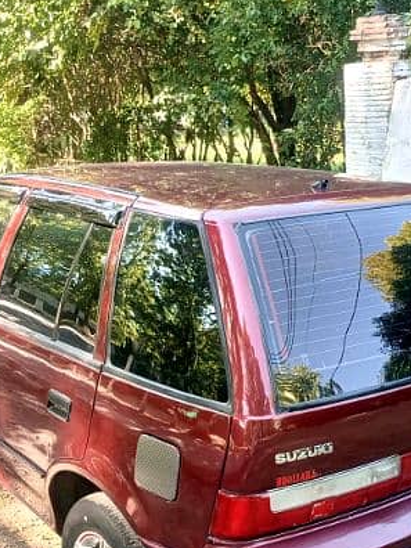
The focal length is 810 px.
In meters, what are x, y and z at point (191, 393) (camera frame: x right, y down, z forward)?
(-0.04, 0.35, 2.37)

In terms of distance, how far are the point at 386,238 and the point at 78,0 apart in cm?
975

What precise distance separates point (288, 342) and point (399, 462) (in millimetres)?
532

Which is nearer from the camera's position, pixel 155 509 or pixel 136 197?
pixel 155 509

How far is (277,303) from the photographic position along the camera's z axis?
2383mm

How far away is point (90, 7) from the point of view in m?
12.0

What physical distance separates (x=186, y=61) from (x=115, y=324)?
396 inches

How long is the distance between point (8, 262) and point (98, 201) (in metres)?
0.63

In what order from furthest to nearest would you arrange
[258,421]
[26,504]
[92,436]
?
1. [26,504]
2. [92,436]
3. [258,421]

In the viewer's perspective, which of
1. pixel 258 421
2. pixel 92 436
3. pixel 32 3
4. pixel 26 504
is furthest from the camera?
pixel 32 3

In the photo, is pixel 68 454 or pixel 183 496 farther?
pixel 68 454

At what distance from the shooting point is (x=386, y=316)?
8.41 feet

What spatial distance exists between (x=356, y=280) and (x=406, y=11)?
339 inches

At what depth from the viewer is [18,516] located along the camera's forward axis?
13.0ft

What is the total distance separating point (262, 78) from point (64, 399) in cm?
950

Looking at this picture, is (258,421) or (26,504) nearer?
(258,421)

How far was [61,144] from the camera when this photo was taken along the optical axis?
1594 centimetres

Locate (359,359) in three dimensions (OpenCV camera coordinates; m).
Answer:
(0.46, 0.26, 2.43)

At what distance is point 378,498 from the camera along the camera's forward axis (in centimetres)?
242

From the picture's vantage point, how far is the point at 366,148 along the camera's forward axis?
935 cm

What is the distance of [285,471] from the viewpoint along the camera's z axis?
87.4 inches

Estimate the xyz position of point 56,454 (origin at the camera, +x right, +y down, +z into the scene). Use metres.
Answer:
(-0.55, 0.66, 2.93)

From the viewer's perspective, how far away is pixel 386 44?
9.03 m
